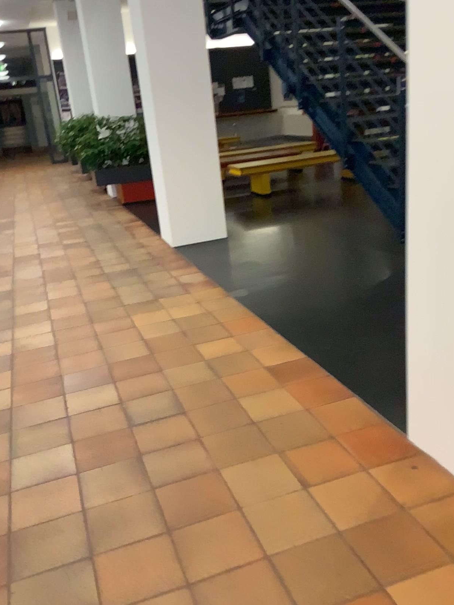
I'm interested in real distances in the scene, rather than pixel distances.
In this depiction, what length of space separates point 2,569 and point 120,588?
421mm

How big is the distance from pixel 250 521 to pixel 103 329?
215 centimetres

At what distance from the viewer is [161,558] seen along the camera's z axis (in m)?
1.86

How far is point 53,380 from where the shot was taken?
321 centimetres

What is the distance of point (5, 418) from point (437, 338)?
202cm

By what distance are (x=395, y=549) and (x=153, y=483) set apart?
91 centimetres

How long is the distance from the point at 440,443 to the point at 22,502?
1.55 m

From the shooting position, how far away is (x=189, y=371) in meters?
3.14

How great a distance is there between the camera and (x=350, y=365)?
299 centimetres

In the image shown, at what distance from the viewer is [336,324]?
139 inches

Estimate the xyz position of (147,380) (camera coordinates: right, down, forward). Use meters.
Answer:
(-0.41, 0.41, 3.09)

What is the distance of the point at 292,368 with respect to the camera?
3.04 meters

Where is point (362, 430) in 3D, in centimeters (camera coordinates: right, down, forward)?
(56, 53, 244)

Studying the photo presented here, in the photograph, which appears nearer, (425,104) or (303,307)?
(425,104)

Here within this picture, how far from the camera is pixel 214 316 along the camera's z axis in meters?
3.90

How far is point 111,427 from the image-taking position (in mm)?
2664

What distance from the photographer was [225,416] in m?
2.65

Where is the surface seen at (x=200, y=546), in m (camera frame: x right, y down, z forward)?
(-0.08, 0.78, 1.89)

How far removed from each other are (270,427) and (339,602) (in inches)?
37.5
